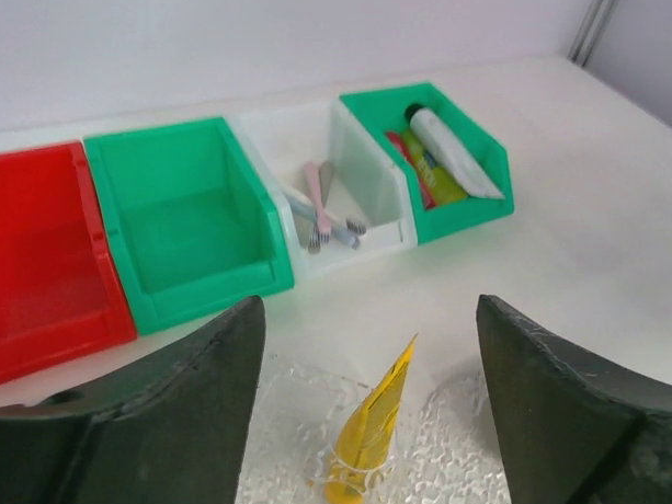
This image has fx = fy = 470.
For this image, determine the depth of the point at (571, 205). Give it in millimetres. Answer in a sentence. -> It's roughly 531 millimeters from the lens.
please estimate depth for the point at (559, 470)
Give it in millimetres. Tell me briefly. -> 81 millimeters or so.
If I'm looking through this camera, how far away is the point at (240, 140), in millimetres? Tell me briefly. -> Around 436 millimeters.
Depth estimate for the point at (310, 401), please. Give it in millimetres. Answer in a sentence. -> It's roughly 355 millimeters from the lens.
Report the depth value at the point at (549, 160). Give it in millimetres. Tell me briefly. -> 590 millimeters.
